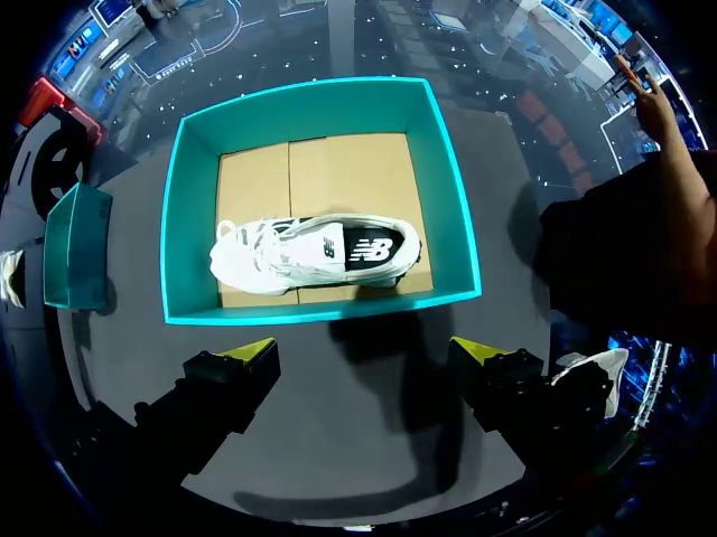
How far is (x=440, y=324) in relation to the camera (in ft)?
1.188

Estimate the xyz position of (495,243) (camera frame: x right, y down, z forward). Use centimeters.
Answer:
(24.0, -2.7, 38.5)

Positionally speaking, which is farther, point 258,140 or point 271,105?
point 258,140

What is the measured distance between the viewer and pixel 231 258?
0.283 metres

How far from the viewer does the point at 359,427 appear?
0.334m

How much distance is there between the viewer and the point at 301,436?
0.326 meters

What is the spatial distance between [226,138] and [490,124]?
53.3 centimetres

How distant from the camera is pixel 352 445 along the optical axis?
329mm

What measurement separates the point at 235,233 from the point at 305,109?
0.681 feet

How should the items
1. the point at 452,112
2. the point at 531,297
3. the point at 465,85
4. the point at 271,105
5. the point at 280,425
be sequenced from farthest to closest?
the point at 465,85
the point at 452,112
the point at 531,297
the point at 280,425
the point at 271,105

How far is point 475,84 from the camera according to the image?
1.068m

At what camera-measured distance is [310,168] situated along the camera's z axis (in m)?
0.372

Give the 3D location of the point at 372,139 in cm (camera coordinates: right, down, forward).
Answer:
(1.6, -21.0, 38.3)

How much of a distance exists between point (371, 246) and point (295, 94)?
0.792 feet

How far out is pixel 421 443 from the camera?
334 mm

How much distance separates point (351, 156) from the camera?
37.8cm

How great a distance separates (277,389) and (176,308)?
21.2cm

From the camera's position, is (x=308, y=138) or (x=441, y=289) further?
(x=308, y=138)

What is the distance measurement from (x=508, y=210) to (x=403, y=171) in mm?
219

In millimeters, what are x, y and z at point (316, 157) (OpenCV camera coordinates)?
(-80, -172, 375)

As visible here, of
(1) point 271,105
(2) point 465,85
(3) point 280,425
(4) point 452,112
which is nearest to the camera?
(1) point 271,105

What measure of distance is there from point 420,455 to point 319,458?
0.193 meters
